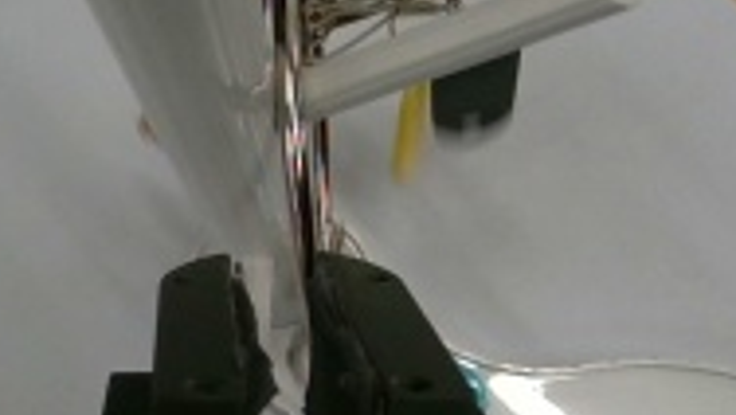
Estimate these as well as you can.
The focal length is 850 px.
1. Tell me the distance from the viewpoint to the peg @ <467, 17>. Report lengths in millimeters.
117
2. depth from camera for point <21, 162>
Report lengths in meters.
0.28
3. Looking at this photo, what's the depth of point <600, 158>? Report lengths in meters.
0.28
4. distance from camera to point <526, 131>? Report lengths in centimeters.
28
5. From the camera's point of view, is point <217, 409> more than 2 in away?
Yes
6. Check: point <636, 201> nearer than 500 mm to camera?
Yes
